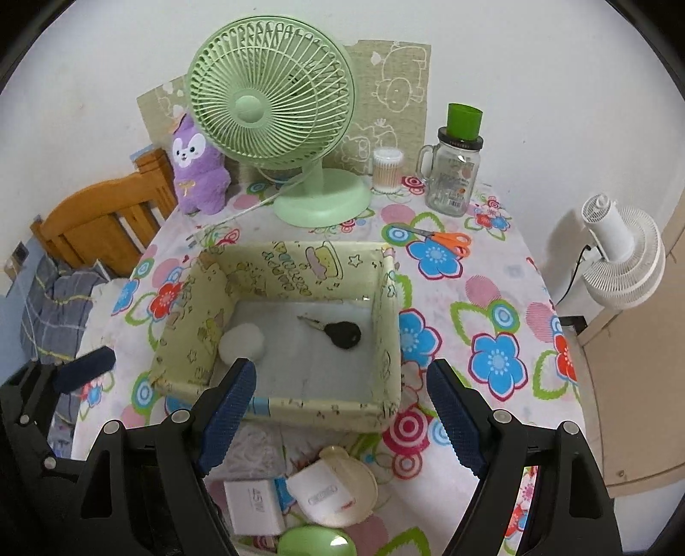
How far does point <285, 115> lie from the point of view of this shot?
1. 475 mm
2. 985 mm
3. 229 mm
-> 3.
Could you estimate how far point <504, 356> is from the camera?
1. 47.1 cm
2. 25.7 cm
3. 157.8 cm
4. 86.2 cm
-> 2.
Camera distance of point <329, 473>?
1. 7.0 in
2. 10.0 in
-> 1.
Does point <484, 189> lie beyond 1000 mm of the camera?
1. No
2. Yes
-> 1.
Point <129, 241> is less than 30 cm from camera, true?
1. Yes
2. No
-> 2.
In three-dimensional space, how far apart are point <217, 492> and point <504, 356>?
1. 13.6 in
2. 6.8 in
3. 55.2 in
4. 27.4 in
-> 1.
